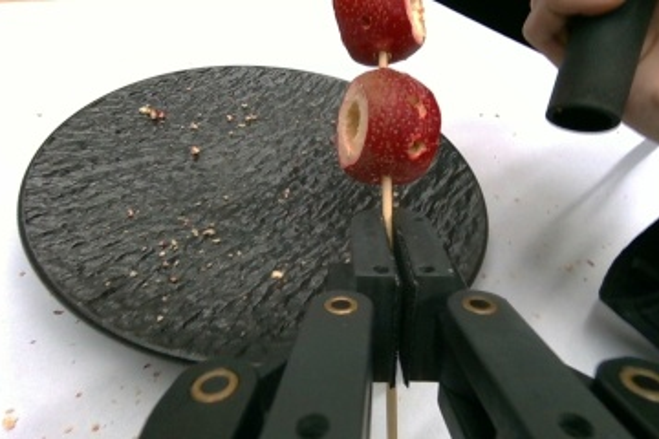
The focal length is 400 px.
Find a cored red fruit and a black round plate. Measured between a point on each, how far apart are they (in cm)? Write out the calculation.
Cored red fruit: pixel (390, 112), depth ≈ 9.1 cm
Black round plate: pixel (182, 246), depth ≈ 16.4 cm
Difference across the image ≈ 8.6 cm
Depth difference = 16.4 − 9.1 = 7.3 cm
Distance = √(difference across the image² + depth difference²) = √(8.6² + 7.3²) = 11.3 cm
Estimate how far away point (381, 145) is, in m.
0.092
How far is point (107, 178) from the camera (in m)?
0.179
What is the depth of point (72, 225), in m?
0.152
